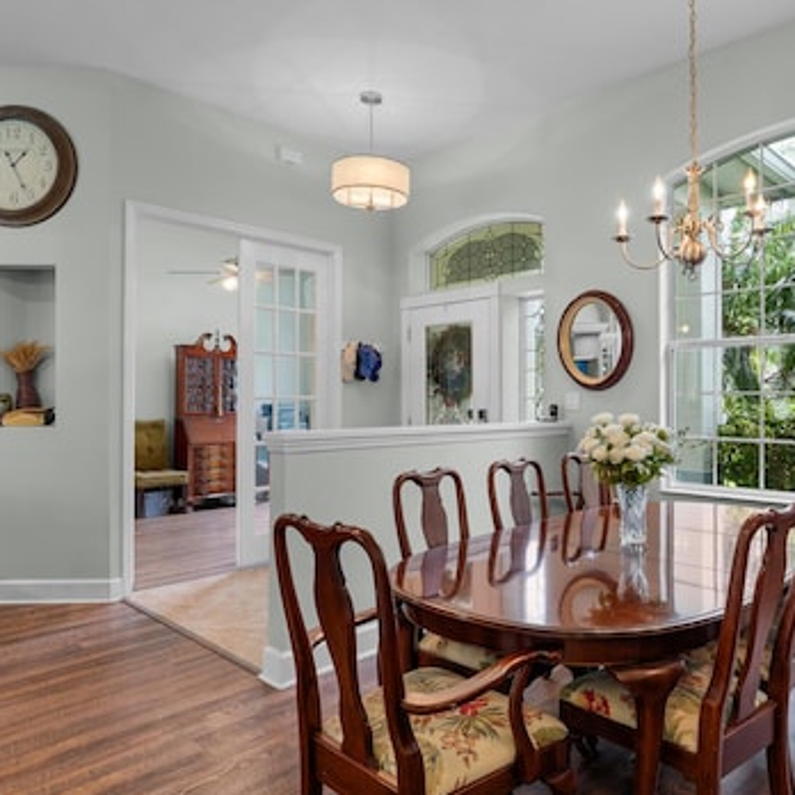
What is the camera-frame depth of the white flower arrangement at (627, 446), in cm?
239.3
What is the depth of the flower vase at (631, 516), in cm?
246.9
